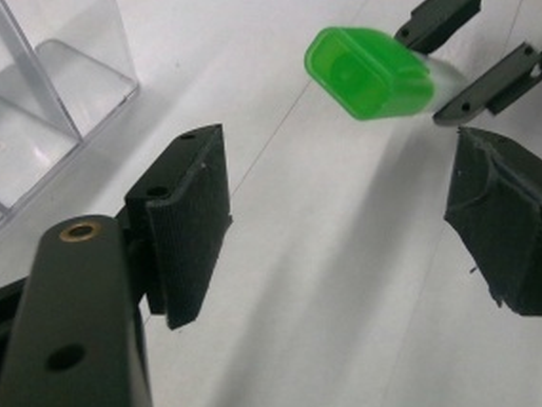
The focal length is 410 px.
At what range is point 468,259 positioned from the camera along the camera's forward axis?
7.07 inches

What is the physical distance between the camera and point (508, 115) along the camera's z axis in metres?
0.223

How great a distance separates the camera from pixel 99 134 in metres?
0.197

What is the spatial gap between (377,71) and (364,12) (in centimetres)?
16.9

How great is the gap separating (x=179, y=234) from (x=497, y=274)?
6.7 cm

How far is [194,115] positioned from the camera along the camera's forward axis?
0.206 metres

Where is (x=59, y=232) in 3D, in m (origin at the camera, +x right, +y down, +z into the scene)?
(-0.037, 0.005, 0.077)

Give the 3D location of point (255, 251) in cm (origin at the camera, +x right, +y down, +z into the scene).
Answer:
(-0.6, 2.0, 17.6)

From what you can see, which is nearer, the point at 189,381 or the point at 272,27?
the point at 189,381

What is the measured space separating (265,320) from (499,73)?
12.6 cm

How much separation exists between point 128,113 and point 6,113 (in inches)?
2.04

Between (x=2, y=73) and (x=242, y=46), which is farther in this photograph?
(x=242, y=46)

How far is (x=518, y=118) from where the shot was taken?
0.222 metres

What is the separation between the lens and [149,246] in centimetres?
8.1

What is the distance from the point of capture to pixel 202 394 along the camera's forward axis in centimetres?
15.0

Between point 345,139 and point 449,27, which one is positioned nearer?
point 449,27

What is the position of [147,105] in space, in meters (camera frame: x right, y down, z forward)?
(-0.059, -0.048, 0.206)

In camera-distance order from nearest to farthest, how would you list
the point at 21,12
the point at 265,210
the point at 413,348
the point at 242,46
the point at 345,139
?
the point at 21,12, the point at 413,348, the point at 265,210, the point at 345,139, the point at 242,46

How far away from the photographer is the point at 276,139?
0.202 m

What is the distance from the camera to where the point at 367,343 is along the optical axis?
161 millimetres

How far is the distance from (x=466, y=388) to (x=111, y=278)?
14.7cm

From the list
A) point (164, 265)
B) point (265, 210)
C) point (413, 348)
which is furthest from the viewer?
point (265, 210)

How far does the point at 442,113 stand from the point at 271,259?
3.52 inches
